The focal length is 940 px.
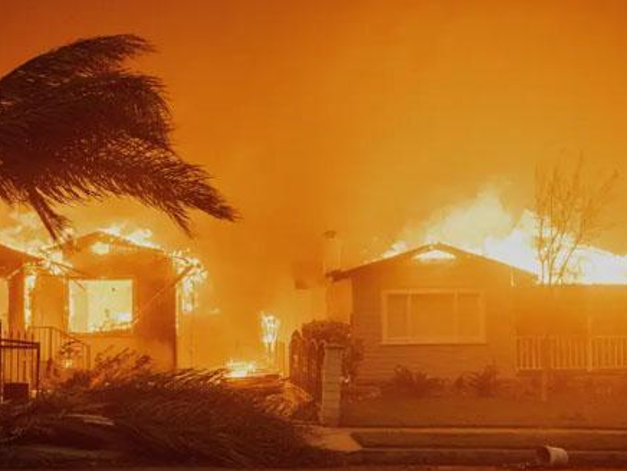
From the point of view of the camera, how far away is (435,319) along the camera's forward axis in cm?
2286

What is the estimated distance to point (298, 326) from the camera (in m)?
36.4

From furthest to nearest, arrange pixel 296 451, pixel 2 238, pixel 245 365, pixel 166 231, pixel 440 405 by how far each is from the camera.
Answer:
pixel 166 231 → pixel 2 238 → pixel 245 365 → pixel 440 405 → pixel 296 451

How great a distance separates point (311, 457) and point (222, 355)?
2210cm

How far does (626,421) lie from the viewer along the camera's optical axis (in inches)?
636

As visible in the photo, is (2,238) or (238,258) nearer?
(2,238)

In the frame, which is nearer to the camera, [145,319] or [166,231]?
[145,319]

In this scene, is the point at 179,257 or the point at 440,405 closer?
the point at 440,405

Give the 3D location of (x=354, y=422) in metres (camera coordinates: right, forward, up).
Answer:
(0.67, 15.41, -3.06)

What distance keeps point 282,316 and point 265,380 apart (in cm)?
1755

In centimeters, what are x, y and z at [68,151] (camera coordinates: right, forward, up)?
(-312, 1204, 106)

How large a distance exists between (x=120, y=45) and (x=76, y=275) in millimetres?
12377

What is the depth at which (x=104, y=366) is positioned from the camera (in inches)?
533

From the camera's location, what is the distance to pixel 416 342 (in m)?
22.5

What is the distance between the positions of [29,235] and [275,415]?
767 inches

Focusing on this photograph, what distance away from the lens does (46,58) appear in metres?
12.2

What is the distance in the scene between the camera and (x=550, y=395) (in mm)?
21446

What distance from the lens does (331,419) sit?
48.8 feet

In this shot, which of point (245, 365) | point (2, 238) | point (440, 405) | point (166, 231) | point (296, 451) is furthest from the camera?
point (166, 231)

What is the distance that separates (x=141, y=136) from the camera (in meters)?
12.3

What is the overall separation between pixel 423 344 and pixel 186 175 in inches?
450

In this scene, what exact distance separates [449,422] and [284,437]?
16.6ft

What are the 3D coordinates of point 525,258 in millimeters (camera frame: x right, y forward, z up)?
(6244, 27670, -678)
